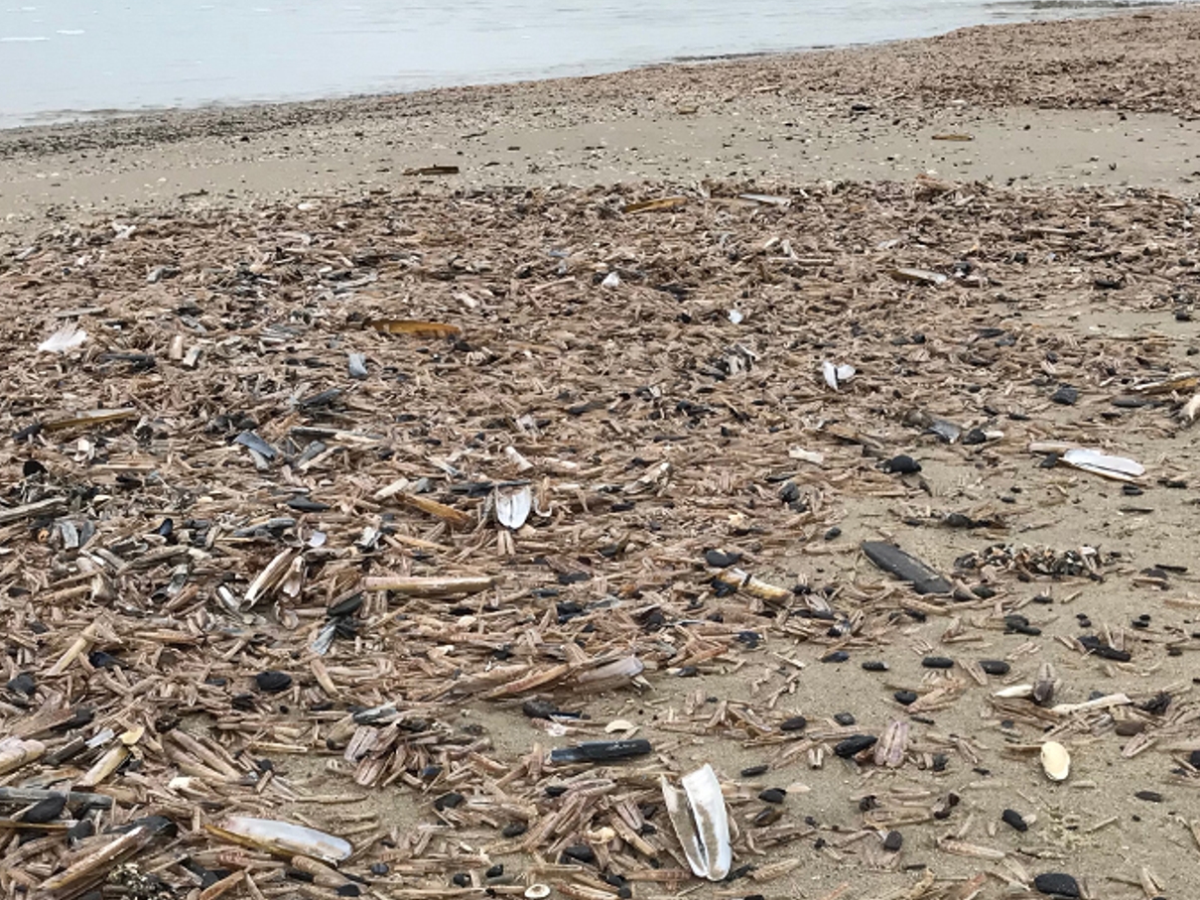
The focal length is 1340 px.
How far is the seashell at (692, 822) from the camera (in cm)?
262.9
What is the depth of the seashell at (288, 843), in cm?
255.5
